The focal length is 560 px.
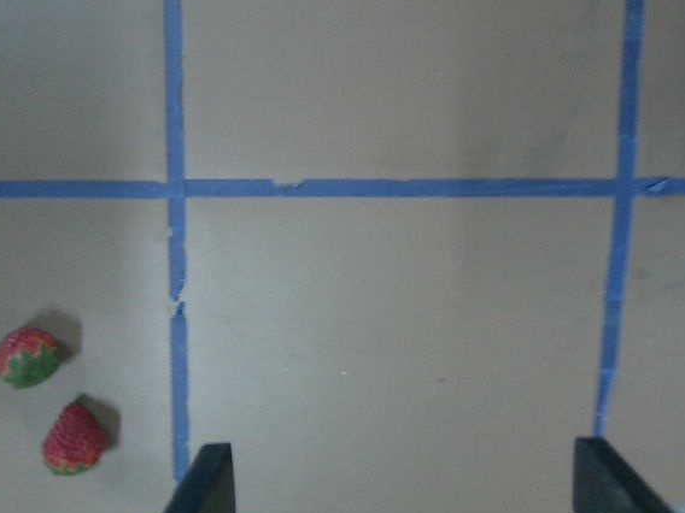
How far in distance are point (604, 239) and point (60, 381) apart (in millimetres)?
321

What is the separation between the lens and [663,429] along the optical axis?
316 mm

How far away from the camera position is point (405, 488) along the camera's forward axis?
330mm

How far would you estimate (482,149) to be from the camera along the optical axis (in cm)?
30.0

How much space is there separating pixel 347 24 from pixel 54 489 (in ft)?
1.05

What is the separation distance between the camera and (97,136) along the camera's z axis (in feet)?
1.02

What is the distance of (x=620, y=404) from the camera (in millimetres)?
315

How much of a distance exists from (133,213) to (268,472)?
0.17m

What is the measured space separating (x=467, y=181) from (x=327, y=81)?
0.09 meters

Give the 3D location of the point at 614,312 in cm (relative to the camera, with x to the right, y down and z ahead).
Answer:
(15.1, 3.1, 30.8)

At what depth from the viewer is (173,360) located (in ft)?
1.07

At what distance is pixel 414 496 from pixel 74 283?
23.3 centimetres

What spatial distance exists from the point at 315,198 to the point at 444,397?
13.6cm

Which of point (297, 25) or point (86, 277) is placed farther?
point (86, 277)

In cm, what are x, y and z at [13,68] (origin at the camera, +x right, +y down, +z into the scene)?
(-17.9, -10.3, 30.8)

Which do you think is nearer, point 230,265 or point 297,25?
point 297,25

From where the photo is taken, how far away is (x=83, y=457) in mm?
319

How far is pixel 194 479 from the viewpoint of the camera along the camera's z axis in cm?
12.6

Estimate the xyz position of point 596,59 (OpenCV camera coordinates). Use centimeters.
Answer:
(13.3, -10.4, 28.9)

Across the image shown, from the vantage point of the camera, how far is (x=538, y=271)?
307mm
